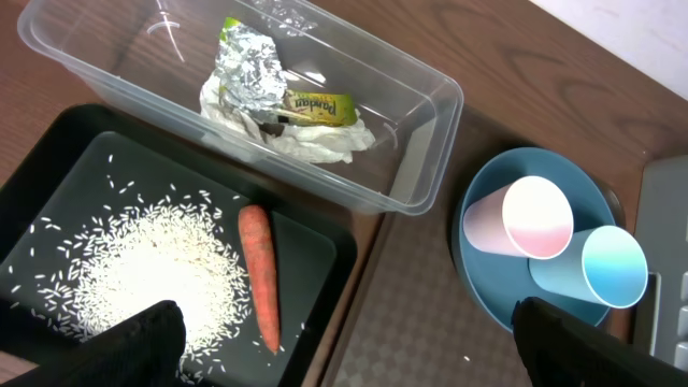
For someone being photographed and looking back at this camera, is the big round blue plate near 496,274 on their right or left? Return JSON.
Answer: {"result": "left"}
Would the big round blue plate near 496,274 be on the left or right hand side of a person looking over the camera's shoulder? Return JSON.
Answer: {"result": "right"}
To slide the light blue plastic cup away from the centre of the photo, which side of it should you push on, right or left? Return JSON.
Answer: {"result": "left"}
